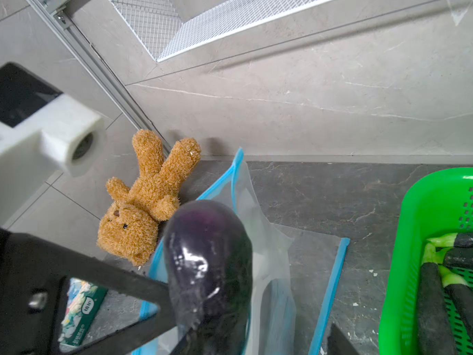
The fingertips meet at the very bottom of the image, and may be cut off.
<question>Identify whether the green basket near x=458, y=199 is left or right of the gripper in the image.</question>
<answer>Confirmed: right.</answer>
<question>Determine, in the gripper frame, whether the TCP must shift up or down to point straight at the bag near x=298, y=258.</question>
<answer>In the end effector's frame, pointing straight at the bag near x=298, y=258 requires the gripper to move down.</answer>
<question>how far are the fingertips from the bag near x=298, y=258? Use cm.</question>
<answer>The bag near x=298, y=258 is 31.2 centimetres away.</answer>
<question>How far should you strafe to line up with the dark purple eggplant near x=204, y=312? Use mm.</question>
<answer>Roughly 26 millimetres left for the dark purple eggplant near x=204, y=312.</answer>
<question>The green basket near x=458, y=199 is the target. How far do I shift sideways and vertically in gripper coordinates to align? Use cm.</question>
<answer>The alignment correction needed for the green basket near x=458, y=199 in the gripper's frame is 24.4 centimetres right and 3.6 centimetres down.</answer>
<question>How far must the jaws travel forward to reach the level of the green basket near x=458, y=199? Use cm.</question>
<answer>About 20.7 centimetres, forward only.</answer>
